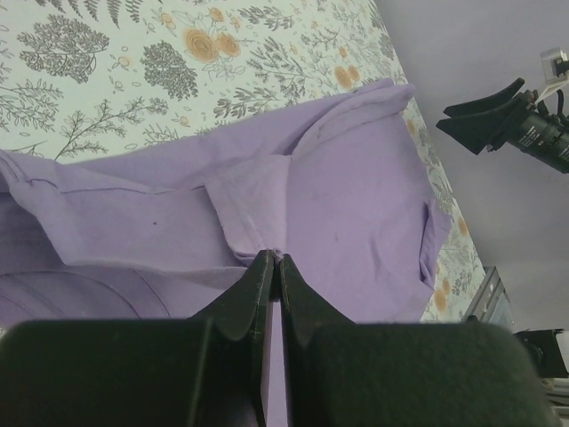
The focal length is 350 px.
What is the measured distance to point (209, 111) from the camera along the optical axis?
36.4cm

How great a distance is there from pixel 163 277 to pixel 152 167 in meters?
0.10

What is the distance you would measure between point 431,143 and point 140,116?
61.9 cm

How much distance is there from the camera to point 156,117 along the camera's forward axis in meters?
0.32

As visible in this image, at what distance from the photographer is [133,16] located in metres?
0.33

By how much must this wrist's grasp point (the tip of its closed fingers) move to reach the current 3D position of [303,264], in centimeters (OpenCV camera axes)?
(3.1, 3.6, 24.6)

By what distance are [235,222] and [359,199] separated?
259 mm

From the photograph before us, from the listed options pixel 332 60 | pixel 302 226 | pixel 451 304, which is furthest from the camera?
pixel 451 304

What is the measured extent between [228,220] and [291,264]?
17.6 centimetres

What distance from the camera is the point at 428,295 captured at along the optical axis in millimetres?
539

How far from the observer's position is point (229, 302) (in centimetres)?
9.0

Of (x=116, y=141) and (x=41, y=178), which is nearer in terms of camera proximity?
(x=41, y=178)

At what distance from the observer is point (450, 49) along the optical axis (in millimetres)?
689

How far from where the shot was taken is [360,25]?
2.121 ft

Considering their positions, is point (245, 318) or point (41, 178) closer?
point (245, 318)

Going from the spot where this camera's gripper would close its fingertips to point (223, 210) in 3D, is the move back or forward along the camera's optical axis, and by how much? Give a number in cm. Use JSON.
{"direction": "forward", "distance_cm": 15.0}

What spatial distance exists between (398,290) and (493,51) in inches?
19.48

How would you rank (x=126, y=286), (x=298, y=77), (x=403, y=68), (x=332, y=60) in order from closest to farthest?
(x=126, y=286) < (x=298, y=77) < (x=332, y=60) < (x=403, y=68)

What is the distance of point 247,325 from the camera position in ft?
0.24

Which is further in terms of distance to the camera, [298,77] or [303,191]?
[298,77]

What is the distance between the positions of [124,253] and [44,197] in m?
0.06

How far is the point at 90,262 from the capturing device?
0.767 ft

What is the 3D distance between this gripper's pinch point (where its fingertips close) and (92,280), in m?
0.17

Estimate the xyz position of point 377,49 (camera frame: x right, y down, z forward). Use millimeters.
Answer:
(193, -323, 668)

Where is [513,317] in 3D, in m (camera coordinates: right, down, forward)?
(0.543, 0.231, 0.794)

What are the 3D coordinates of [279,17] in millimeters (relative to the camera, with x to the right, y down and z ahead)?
(3, -279, 485)

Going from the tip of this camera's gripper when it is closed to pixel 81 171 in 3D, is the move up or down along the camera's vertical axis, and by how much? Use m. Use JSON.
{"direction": "up", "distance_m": 0.051}
